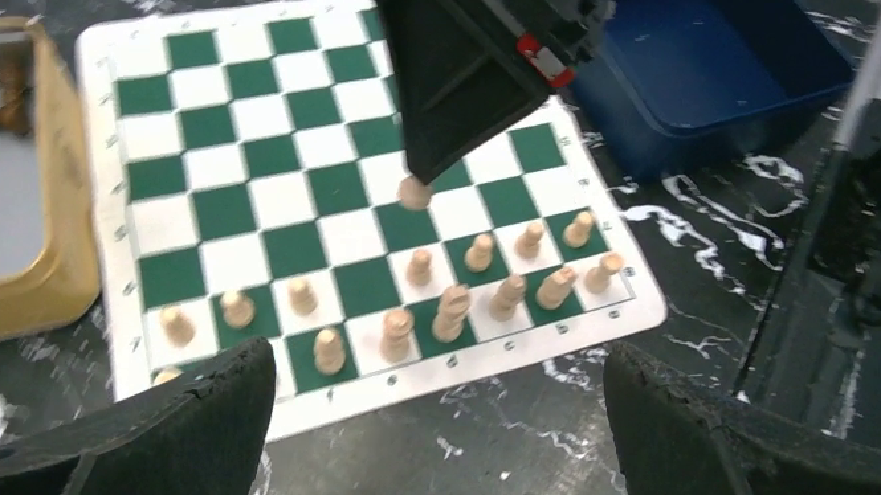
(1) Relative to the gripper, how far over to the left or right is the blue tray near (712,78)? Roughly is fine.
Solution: right: 23 centimeters
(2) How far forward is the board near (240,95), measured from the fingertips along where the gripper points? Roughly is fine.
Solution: roughly 28 centimeters
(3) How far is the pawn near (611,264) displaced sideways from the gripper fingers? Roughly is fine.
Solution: right: 10 centimeters
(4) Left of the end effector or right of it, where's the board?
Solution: left
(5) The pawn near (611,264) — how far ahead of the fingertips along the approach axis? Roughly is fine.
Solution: roughly 15 centimeters
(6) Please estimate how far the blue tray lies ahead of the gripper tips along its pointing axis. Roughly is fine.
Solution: roughly 36 centimeters
